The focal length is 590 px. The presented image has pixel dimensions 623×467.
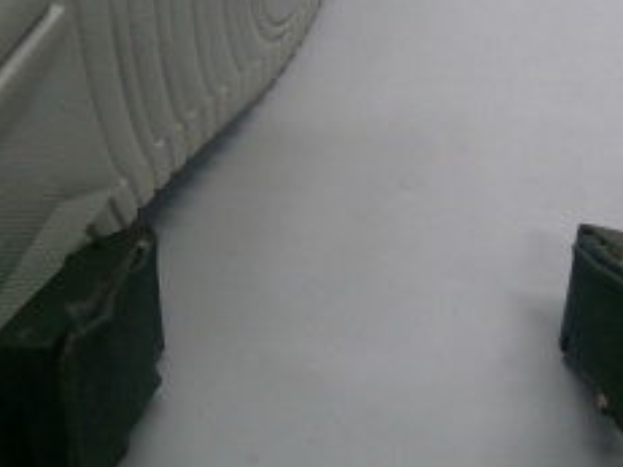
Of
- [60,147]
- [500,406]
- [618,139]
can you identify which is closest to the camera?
[60,147]

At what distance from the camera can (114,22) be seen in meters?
0.080

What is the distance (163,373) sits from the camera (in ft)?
0.339

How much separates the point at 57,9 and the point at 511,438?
0.092 m

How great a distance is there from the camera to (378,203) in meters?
0.123

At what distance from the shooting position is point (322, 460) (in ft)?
0.313

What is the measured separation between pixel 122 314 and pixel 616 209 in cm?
10.1

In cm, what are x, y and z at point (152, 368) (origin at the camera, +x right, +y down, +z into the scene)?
(-2.2, 1.9, 8.3)

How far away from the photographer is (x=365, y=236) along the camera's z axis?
0.118 m

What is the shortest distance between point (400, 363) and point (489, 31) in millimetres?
94

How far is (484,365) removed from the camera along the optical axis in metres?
0.104

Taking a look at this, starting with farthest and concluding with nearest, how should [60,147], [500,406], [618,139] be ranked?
1. [618,139]
2. [500,406]
3. [60,147]

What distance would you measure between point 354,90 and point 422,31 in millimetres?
28

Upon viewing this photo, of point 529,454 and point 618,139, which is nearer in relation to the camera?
point 529,454

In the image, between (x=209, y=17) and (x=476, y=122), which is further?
(x=476, y=122)

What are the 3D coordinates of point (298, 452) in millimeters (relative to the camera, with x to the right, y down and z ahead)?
(-2, 36, 96)

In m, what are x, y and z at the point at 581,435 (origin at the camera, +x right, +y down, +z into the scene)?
(0.045, 0.034, 0.097)

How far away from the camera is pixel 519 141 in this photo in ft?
0.431

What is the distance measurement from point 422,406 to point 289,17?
0.090 metres

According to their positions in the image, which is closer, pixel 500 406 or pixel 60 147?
pixel 60 147

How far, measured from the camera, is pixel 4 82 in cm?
6.5

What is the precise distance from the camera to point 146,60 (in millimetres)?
89
